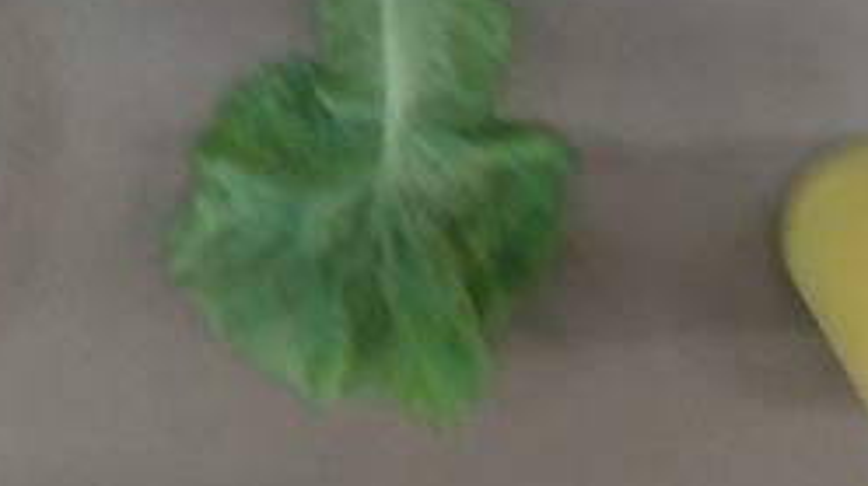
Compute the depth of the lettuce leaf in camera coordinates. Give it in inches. 16.4 inches
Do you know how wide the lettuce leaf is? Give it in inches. 4.3 inches
